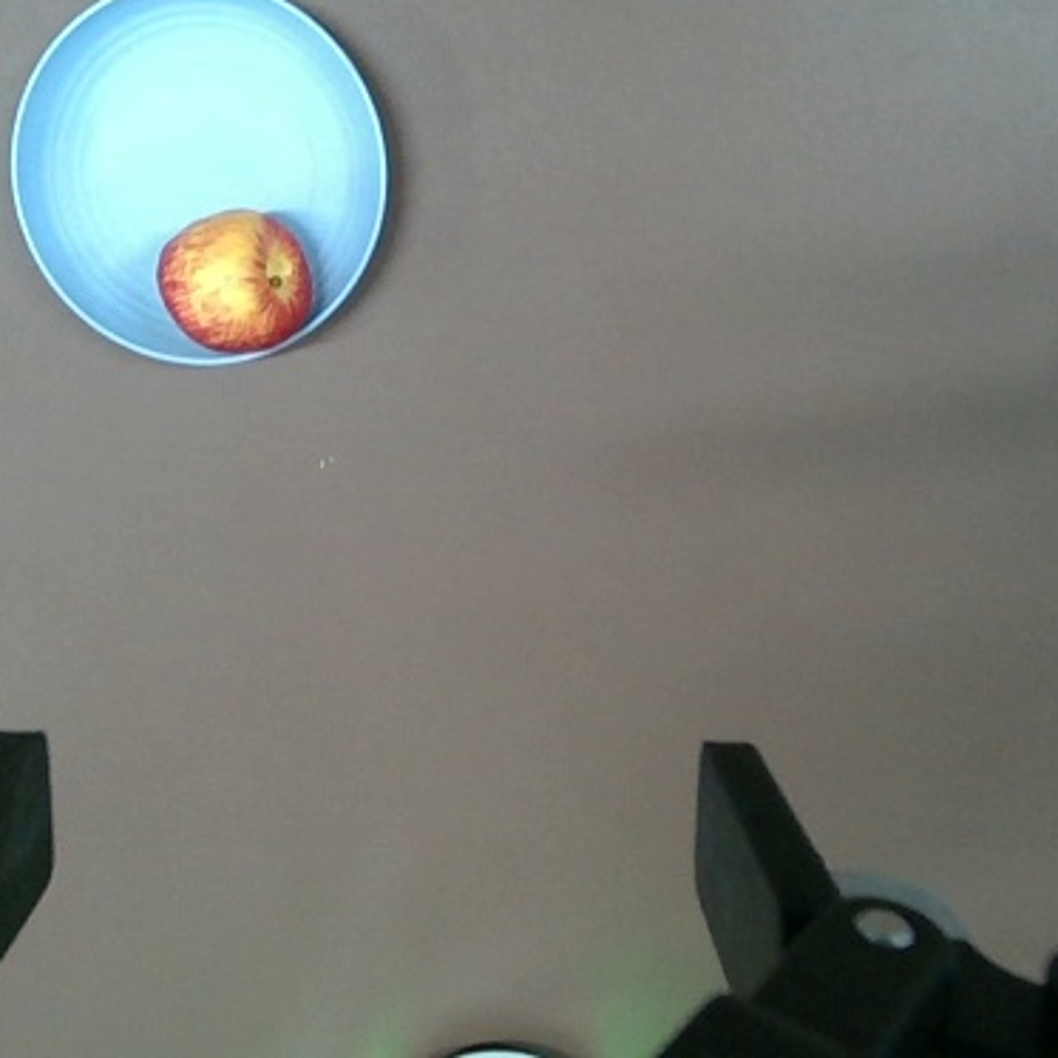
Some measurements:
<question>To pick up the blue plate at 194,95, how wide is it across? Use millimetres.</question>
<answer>approximately 201 millimetres</answer>
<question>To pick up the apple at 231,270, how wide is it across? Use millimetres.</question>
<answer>approximately 73 millimetres</answer>
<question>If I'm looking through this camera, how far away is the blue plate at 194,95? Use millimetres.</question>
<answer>approximately 581 millimetres</answer>
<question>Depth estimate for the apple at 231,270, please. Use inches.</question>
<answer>approximately 21.1 inches</answer>
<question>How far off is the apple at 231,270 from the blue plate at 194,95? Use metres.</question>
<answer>approximately 0.112 metres</answer>
